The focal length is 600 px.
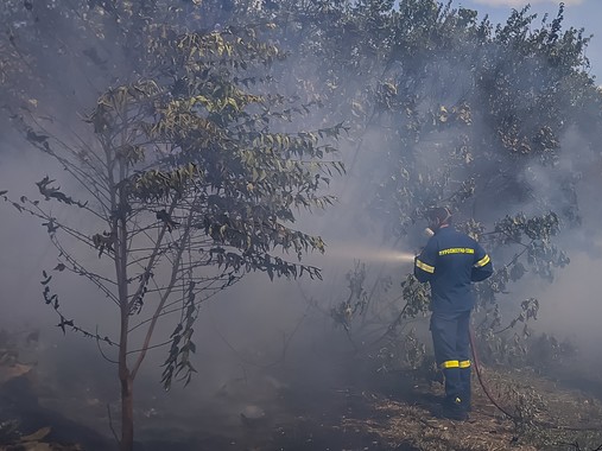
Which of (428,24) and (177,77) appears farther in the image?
(428,24)

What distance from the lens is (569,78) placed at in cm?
1050

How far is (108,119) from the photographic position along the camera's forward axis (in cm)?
496

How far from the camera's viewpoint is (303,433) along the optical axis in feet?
21.0

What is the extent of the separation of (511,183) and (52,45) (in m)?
7.10

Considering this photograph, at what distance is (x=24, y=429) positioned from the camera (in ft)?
19.1

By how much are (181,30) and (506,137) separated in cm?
520

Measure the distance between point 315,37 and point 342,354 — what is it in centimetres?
504

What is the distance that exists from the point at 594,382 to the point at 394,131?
4.95 metres

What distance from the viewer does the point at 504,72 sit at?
31.6ft

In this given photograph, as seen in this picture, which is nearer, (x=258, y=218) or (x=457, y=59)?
(x=258, y=218)

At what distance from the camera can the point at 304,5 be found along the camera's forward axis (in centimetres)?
918

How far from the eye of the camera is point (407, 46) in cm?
919

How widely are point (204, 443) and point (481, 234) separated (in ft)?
16.8

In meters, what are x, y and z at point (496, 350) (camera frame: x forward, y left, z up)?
(9.91, -3.25, -2.08)

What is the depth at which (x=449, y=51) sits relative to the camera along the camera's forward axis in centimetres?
965

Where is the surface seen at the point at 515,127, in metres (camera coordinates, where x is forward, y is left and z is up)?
(9.51, -3.42, 1.56)

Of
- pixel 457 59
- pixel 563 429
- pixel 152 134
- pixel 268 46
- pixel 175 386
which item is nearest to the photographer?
pixel 152 134

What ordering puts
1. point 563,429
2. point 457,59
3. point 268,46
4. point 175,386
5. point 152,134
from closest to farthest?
point 152,134
point 268,46
point 563,429
point 175,386
point 457,59

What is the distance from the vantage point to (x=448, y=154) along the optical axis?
380 inches

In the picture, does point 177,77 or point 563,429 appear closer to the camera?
point 177,77

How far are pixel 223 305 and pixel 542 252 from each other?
5.58m

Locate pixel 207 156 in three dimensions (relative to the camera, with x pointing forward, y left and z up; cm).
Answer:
(503, 78, 58)
